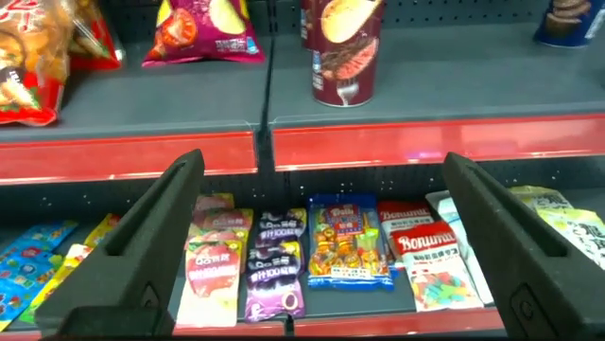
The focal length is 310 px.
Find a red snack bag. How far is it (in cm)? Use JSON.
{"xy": [204, 29], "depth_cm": 39.9}
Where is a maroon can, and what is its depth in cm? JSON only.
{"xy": [345, 38], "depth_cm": 27.2}
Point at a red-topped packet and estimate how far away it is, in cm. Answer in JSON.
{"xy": [444, 290], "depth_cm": 57.3}
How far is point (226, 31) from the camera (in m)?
0.402
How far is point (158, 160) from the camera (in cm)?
29.1
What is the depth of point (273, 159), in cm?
29.6
